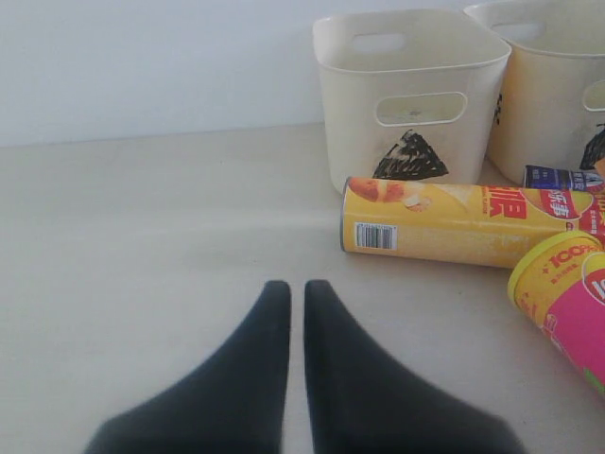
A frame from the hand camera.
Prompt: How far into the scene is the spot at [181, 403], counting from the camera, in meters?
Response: That's 0.062 m.

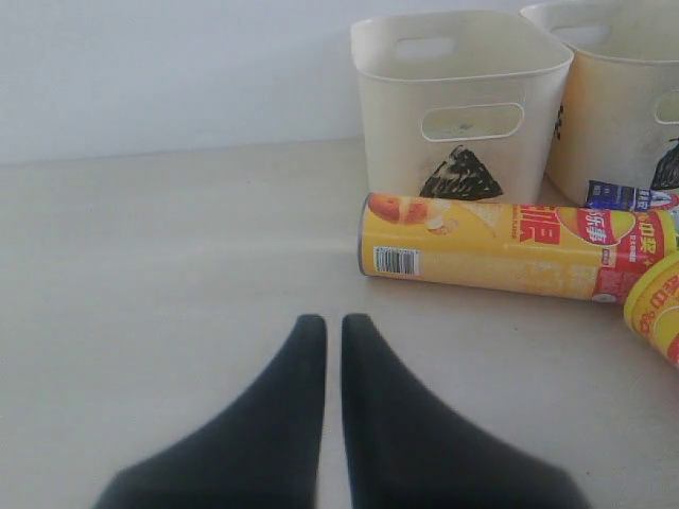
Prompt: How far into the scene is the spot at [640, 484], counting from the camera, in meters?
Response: That's 0.284 m.

